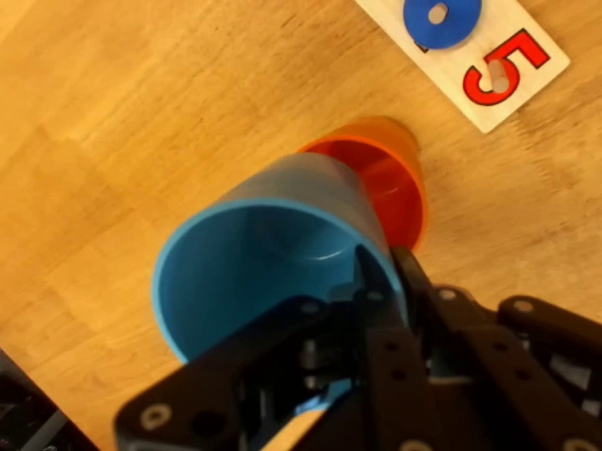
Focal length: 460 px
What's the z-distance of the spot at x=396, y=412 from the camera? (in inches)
The depth is 3.0 in.
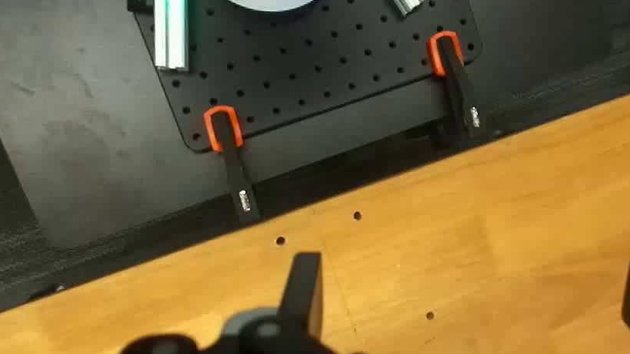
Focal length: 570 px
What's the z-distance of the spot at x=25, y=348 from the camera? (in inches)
The depth is 21.8 in.
